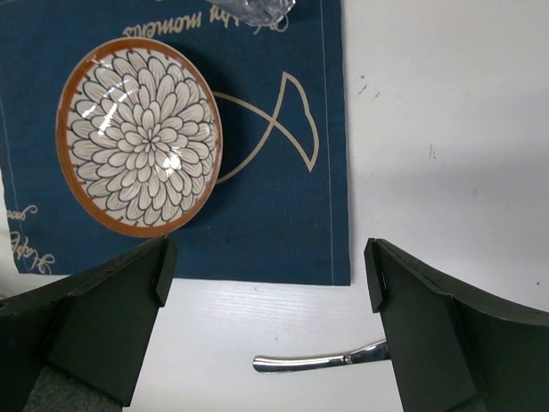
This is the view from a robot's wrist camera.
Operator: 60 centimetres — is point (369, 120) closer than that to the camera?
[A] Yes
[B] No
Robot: A
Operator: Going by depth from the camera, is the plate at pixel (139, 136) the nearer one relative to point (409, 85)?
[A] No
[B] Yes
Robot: A
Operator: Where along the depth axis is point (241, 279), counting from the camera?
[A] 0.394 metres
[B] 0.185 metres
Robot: A
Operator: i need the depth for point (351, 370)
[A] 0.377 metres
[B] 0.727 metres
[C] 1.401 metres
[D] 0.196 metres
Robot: A
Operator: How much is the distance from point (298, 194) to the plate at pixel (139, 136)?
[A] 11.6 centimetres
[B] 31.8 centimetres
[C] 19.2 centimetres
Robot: C
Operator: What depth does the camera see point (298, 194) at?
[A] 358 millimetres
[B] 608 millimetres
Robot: A
